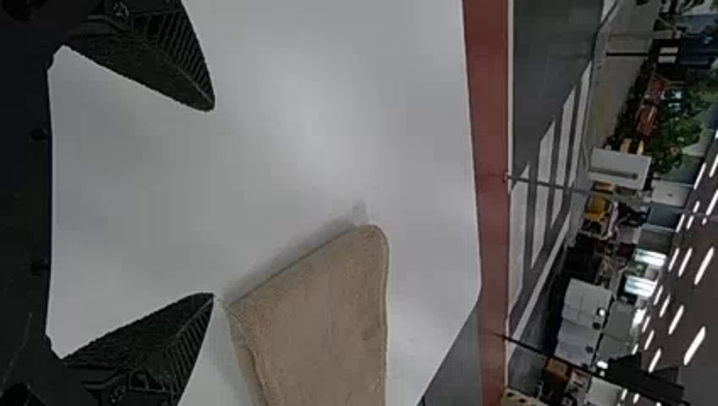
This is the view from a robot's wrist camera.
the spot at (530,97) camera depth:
3.46 metres
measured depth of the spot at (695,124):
7.29 metres
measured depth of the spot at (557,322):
7.43 metres
